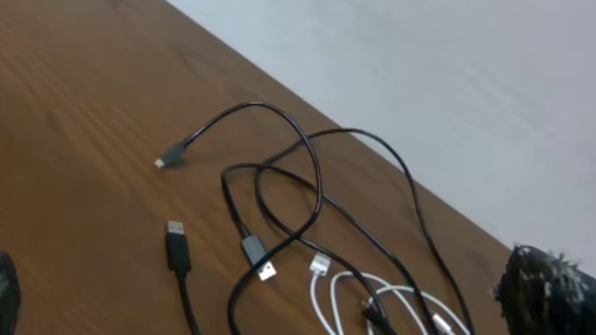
> Tell me the distance from the viewpoint to the spot at pixel 138,98. Reply in plain English.
The spot at pixel 138,98 sits about 0.443 metres away.
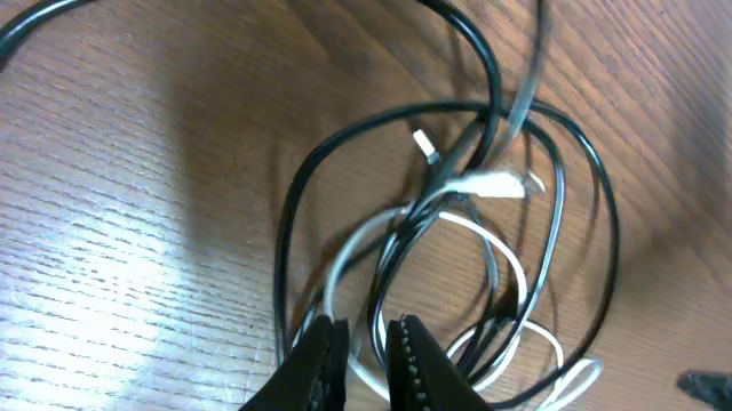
> Tell me the distance from the viewpoint to the spot at pixel 100,296. Reply in plain English.
The spot at pixel 100,296 sits about 0.133 metres away.
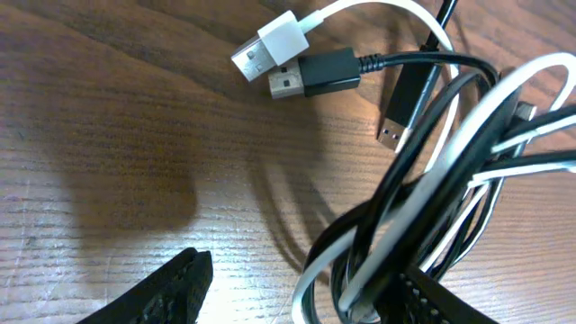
> Tell me the distance from the viewpoint to the spot at pixel 91,193. Reply in plain English.
The spot at pixel 91,193 sits about 0.098 metres away.
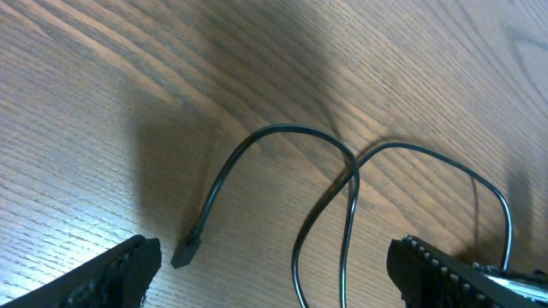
> Tell me the distance from the viewpoint to the spot at pixel 63,239. Reply in plain English.
The spot at pixel 63,239 sits about 0.148 metres away.
